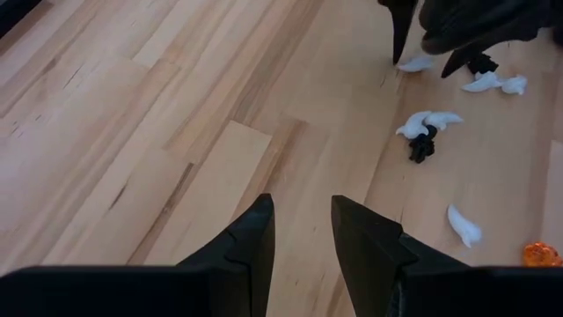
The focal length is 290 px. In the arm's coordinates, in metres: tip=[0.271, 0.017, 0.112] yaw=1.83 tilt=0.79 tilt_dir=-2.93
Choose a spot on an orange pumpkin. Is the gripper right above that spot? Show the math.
Orange pumpkin: pixel (540, 254)
Going straight down, the gripper lands at: (290, 252)
Error right in the image ≈ 0.190 m
Error up in the image ≈ -0.002 m
Image right, in the arm's axes = (cos(yaw), sin(yaw)) = (cos(1.83), sin(1.83)) = (-0.256, 0.967)
Image up, in the arm's axes = (-sin(yaw), cos(yaw)) = (-0.967, -0.256)
Move = error right · image right + error up · image up = 0.190 · (-0.256, 0.967) + (-0.002) · (-0.967, -0.256) = (-0.047, 0.184) m
New position = tip + move = (0.271, 0.017) + (-0.047, 0.184) = (0.224, 0.201) m
Distance to move = √((-0.047)² + 0.184²) = 0.190 m
Lined up (within 0.02 m)? 0.190 ≥ 0.02, so no
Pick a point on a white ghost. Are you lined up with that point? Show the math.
White ghost: pixel (466, 228)
Going straight down, the gripper lands at: (290, 252)
Error right in the image ≈ 0.138 m
Error up in the image ≈ 0.017 m
Image right, in the arm's axes = (cos(yaw), sin(yaw)) = (cos(1.83), sin(1.83)) = (-0.256, 0.967)
Image up, in the arm's axes = (-sin(yaw), cos(yaw)) = (-0.967, -0.256)
Move = error right · image right + error up · image up = 0.138 · (-0.256, 0.967) + 0.017 · (-0.967, -0.256) = (-0.052, 0.129) m
New position = tip + move = (0.271, 0.017) + (-0.052, 0.129) = (0.219, 0.146) m
Distance to move = √((-0.052)² + 0.129²) = 0.139 m
Lined up (within 0.02 m)? 0.139 ≥ 0.02, so no
